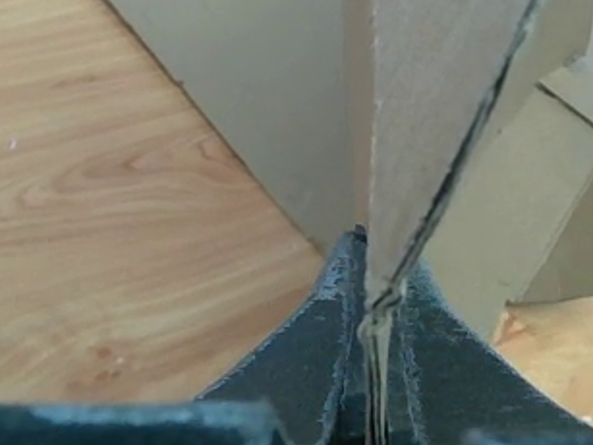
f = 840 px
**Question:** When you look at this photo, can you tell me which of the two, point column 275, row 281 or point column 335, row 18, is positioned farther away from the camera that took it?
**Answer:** point column 335, row 18

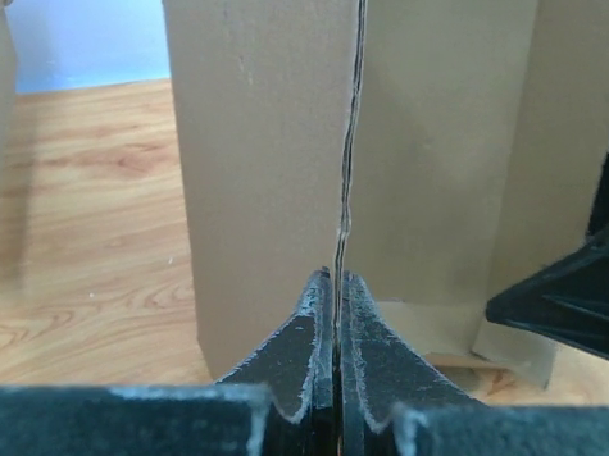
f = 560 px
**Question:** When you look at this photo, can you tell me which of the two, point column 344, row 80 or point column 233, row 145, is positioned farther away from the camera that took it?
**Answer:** point column 233, row 145

